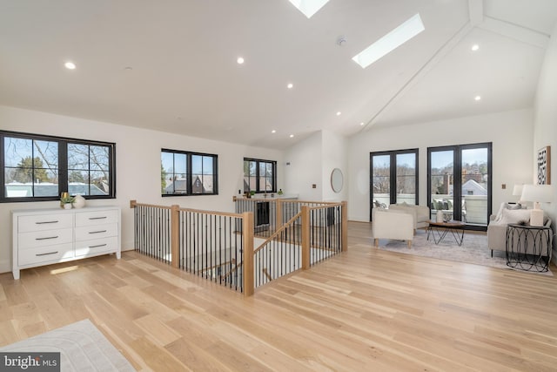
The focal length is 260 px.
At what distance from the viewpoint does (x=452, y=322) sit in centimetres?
246

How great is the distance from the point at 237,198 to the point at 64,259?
401cm

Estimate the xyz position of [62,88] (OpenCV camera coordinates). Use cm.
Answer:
(-311, -140, 373)

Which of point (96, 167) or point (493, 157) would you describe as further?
point (493, 157)

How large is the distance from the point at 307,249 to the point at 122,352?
2640 mm

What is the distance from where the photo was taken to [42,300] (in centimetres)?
299

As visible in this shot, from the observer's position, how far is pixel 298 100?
5.57 m

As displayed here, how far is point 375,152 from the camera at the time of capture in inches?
351

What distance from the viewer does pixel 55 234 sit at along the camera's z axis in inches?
155

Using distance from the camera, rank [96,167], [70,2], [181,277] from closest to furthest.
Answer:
[70,2], [181,277], [96,167]

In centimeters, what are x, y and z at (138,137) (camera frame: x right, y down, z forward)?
(-293, -102, 545)

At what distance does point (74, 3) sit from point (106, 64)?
94 centimetres

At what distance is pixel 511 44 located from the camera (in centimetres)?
474

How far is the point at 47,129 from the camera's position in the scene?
14.1ft

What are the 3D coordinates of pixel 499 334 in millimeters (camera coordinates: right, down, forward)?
(1938, 1294, 2268)

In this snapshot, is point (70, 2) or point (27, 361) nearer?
point (27, 361)

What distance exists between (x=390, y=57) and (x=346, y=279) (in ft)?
13.1

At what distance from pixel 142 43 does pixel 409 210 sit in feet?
20.9

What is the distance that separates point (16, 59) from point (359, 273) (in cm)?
516

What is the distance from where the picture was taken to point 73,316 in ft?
8.58

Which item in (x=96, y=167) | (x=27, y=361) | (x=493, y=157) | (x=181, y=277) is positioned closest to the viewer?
(x=27, y=361)

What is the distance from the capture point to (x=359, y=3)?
3.33 metres

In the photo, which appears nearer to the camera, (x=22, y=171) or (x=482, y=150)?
(x=22, y=171)
